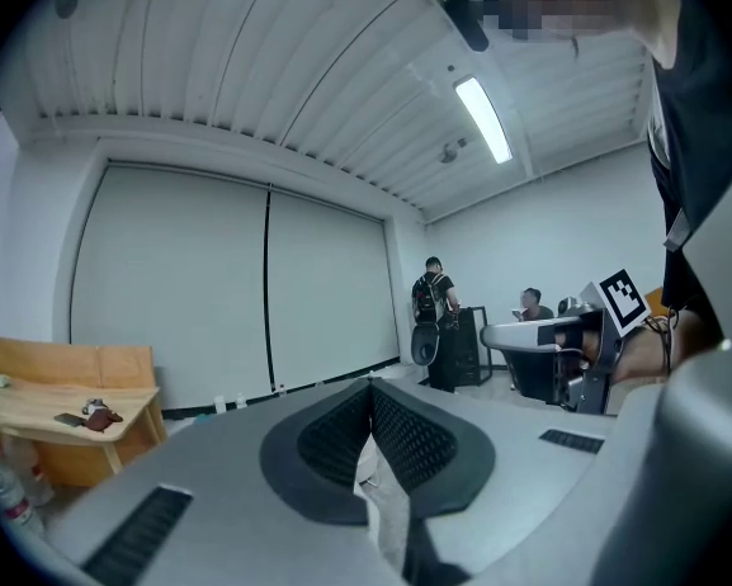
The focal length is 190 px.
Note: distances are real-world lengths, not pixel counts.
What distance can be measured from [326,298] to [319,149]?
1.681 metres

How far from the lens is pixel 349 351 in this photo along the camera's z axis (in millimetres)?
2126

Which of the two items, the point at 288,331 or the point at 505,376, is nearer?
the point at 288,331

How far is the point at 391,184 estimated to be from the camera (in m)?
2.542

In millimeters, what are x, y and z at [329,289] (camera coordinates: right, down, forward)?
(-409, -34, 2100)

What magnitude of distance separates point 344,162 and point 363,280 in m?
1.502

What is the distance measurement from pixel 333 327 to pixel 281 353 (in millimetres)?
608

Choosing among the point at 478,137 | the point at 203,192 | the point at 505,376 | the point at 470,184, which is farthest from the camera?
the point at 470,184

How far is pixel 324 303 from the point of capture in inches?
80.06

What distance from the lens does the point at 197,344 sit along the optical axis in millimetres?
1203

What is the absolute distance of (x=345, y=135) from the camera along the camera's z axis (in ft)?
5.324

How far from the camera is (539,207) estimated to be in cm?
205.0

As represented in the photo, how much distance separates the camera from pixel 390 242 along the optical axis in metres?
2.814

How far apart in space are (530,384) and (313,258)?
2.077 metres

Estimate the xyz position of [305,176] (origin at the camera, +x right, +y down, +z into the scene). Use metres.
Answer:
(-0.677, -1.277, 1.851)

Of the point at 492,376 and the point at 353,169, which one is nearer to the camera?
the point at 353,169

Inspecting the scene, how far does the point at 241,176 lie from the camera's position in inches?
62.12

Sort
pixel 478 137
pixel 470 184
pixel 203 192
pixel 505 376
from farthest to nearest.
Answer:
pixel 470 184 > pixel 505 376 > pixel 478 137 > pixel 203 192

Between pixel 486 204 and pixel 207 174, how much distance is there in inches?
148.05

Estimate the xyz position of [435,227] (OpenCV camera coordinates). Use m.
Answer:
(1.298, -1.212, 3.312)

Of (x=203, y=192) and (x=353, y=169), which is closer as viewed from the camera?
(x=203, y=192)

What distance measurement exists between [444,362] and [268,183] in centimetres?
292.2

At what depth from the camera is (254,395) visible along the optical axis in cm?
141.0
